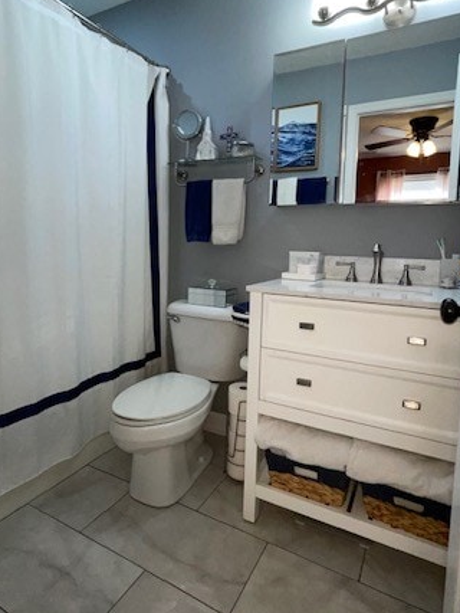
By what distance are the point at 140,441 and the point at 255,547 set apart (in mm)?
556

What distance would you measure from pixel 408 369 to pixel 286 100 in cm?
129

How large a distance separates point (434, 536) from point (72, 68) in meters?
2.19

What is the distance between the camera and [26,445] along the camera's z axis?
1.51 metres

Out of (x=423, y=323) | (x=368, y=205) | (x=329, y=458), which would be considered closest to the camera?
(x=423, y=323)

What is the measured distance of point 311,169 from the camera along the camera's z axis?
1640mm

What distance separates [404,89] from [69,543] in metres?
2.15

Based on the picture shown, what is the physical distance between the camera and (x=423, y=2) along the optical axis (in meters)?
1.36

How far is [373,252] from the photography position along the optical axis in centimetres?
157

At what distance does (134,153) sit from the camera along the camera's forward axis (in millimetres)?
1793

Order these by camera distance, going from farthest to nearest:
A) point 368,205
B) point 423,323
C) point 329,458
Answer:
point 368,205 → point 329,458 → point 423,323

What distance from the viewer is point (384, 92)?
1.45 meters

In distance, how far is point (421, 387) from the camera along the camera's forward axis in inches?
44.5

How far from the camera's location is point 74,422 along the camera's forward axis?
5.50 feet

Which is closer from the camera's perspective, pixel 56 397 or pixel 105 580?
pixel 105 580

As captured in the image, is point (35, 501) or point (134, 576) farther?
point (35, 501)

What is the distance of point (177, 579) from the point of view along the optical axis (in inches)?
48.9

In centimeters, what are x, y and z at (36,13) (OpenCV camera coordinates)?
(-75, -114, 130)

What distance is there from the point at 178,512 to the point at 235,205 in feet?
4.51

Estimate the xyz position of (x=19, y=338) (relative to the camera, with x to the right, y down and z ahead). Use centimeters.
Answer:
(-83, 12, 143)

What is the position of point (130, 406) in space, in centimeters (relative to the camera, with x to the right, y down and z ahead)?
(-40, 39, 147)

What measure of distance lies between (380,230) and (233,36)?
1218mm
